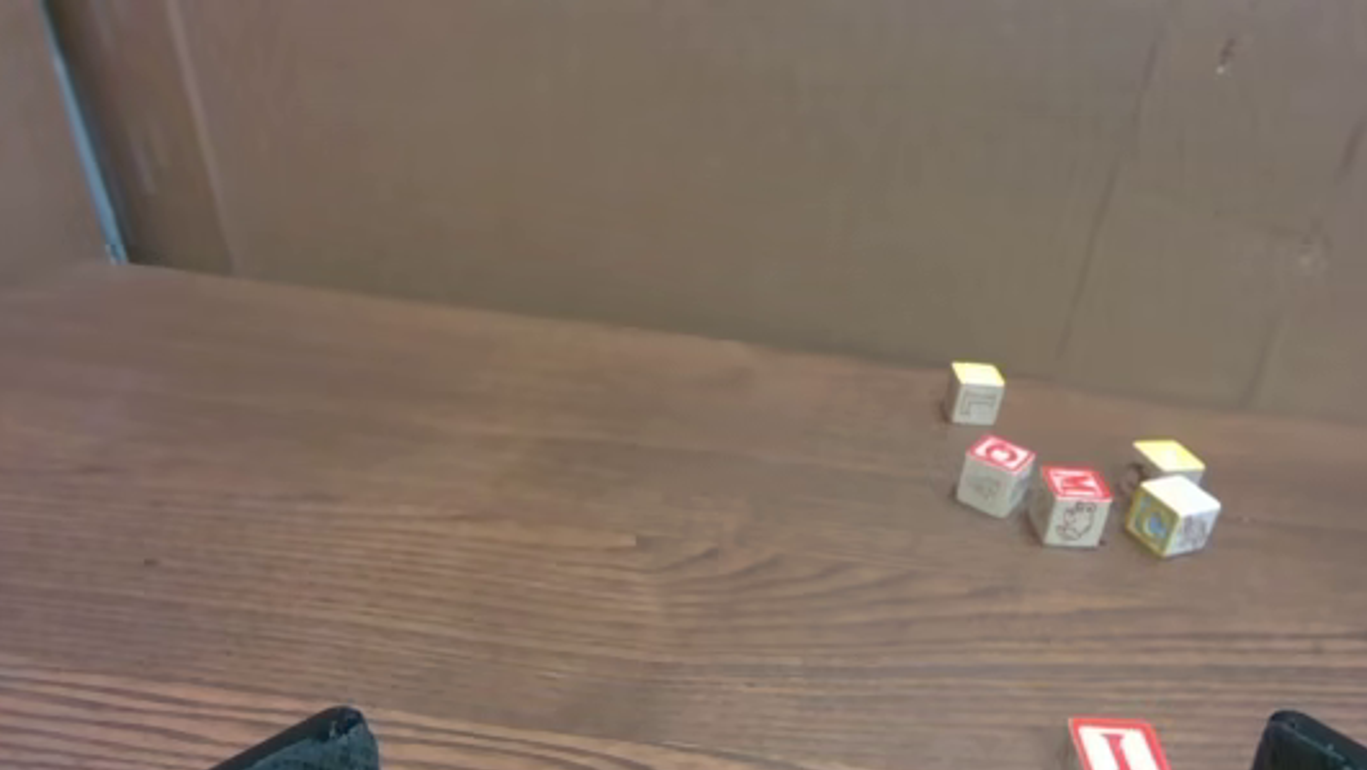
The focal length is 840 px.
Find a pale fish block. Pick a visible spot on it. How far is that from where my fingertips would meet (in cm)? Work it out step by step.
Where the fingertips would meet: pixel (795, 758), depth ≈ 9.5 cm
Pale fish block: pixel (1072, 498), depth ≈ 42.2 cm
Ahead = object depth − fingertip depth = 42.2 − 9.5 = 32.7 cm
Right of the fingertips ≈ 13.6 cm
Down from the fingertips ≈ -1.6 cm
Straight-line distance = √(ahead² + right² + down²) = √(32.7² + 13.6² + (-1.6)²) = 35.5 cm
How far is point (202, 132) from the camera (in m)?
0.603
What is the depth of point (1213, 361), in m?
0.608
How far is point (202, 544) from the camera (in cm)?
36.1
